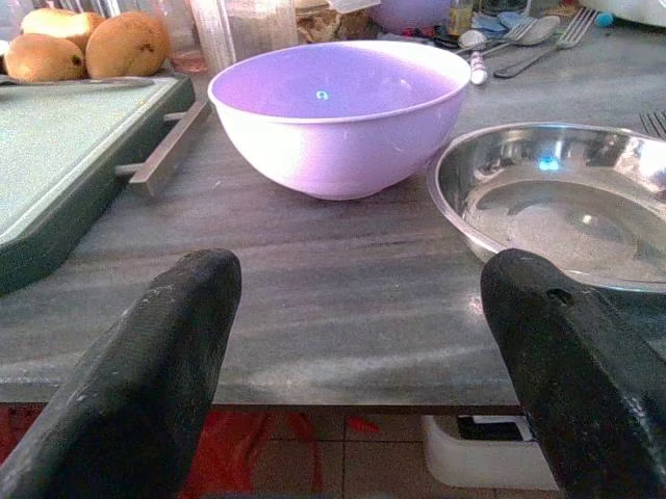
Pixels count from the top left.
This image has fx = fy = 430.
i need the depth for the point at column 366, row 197 The depth is 23.8 centimetres.
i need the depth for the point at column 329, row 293 The depth is 18.1 centimetres.
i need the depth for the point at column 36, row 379 The depth is 15.7 centimetres.
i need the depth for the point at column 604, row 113 The depth is 31.1 centimetres.
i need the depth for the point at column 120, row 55 The depth is 42.1 centimetres.
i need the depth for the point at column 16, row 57 The depth is 41.4 centimetres.
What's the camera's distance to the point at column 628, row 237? 19.6 centimetres or so.
